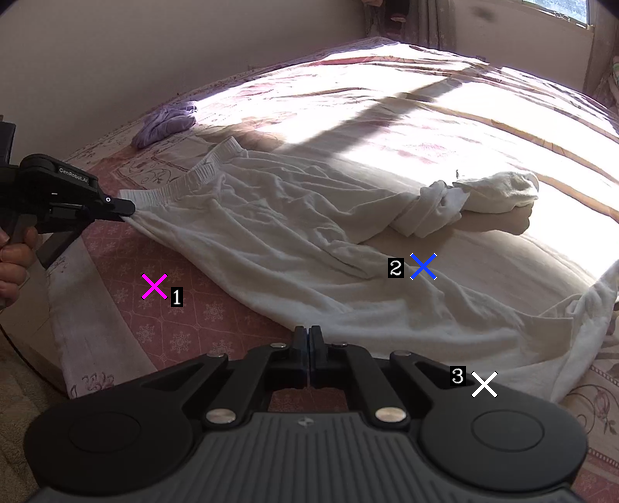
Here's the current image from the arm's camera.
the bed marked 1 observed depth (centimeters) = 24
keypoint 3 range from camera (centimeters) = 6
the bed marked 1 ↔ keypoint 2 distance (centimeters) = 24
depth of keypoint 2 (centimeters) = 22
